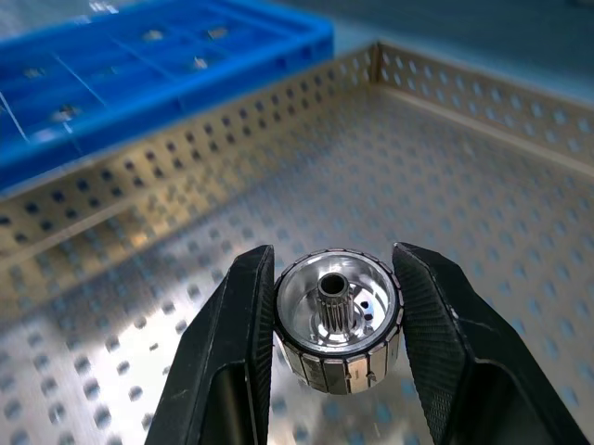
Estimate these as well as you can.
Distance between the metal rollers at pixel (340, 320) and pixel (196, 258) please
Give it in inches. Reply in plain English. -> About 5.6 inches.
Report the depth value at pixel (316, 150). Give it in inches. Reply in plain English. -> Its depth is about 11.0 inches.
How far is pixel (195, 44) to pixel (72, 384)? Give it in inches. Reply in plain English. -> Looks like 12.6 inches.
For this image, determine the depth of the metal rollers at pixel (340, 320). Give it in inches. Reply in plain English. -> The camera is 3.4 inches from the metal rollers at pixel (340, 320).
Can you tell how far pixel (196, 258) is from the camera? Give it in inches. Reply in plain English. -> Looks like 8.4 inches.
